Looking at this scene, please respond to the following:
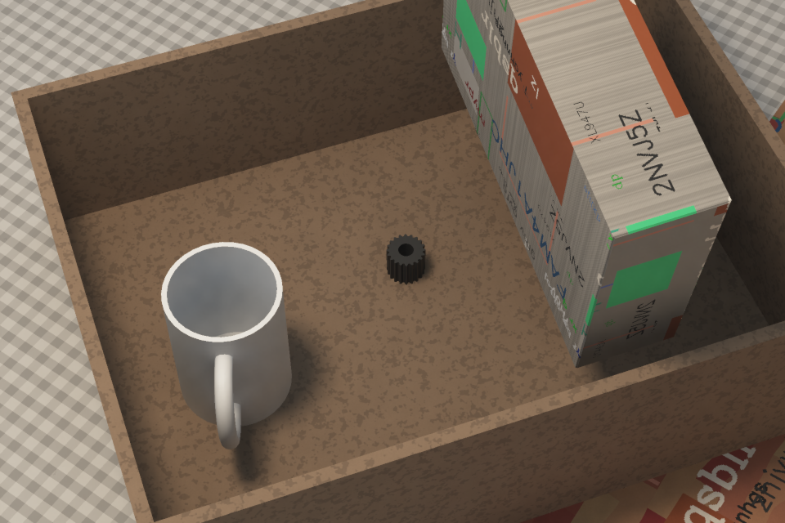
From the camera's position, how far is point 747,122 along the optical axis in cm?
90.1

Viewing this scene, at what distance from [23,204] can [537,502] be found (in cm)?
38.8

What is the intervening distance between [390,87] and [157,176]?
0.521ft

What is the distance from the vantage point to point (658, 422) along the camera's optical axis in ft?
2.754

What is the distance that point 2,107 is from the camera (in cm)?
105.9

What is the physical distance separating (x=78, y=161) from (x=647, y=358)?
0.364 metres

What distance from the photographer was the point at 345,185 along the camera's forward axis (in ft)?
3.331

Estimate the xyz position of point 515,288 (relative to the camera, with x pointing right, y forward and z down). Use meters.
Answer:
(0.076, 0.968, 0.016)

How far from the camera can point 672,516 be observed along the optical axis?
882 millimetres

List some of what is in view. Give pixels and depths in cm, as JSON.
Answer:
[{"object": "mug", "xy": [228, 307], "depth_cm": 92.3}]

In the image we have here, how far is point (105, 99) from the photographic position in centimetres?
92.6

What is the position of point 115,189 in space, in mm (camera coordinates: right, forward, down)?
(-175, 993, -46)

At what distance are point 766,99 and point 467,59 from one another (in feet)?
0.900

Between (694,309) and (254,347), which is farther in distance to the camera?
(694,309)

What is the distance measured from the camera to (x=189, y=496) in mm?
886

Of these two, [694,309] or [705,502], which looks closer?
[705,502]

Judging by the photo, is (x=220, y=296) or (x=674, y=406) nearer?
(x=674, y=406)

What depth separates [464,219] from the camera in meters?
0.999
